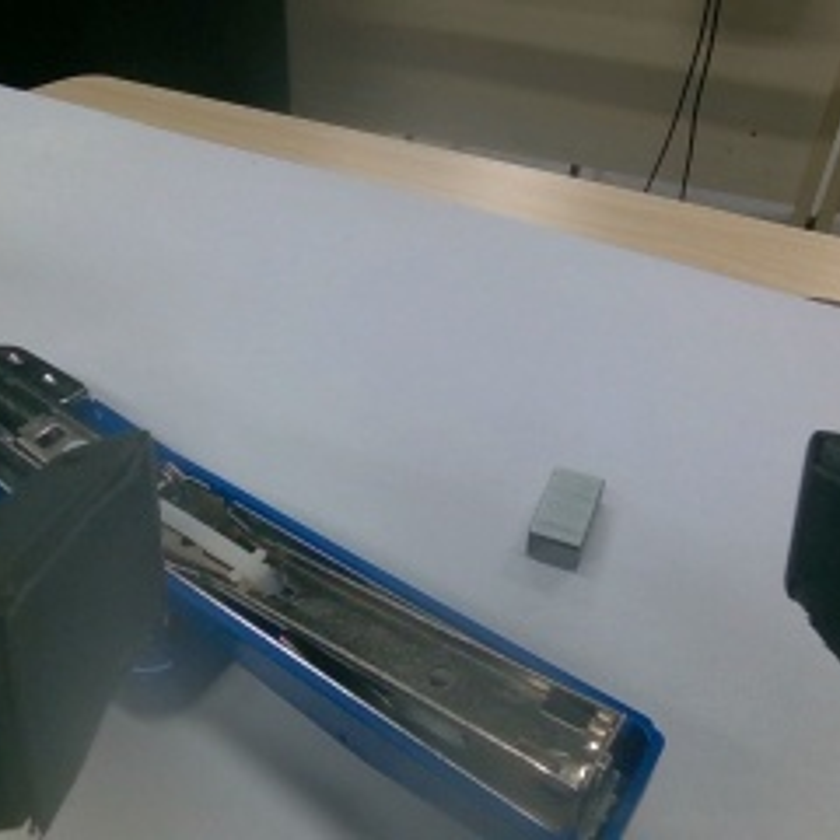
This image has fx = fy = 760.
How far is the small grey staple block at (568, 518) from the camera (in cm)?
17.6
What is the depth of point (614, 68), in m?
1.27
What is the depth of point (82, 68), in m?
0.92
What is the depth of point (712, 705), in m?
0.15
